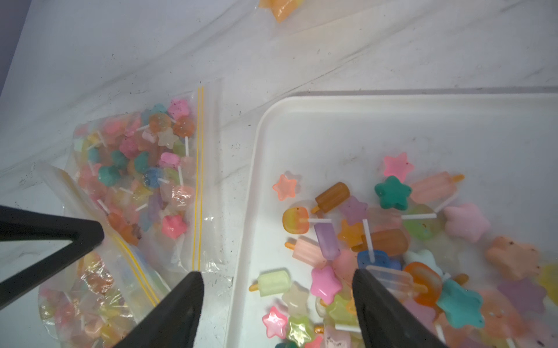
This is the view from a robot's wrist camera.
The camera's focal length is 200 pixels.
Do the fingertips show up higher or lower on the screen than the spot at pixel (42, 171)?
The fingertips are lower in the picture.
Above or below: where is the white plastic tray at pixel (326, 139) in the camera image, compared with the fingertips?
The white plastic tray at pixel (326, 139) appears above the fingertips in the camera image.
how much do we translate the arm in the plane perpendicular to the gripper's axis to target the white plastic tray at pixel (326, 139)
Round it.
0.04 m to the right and 0.03 m up, roughly.
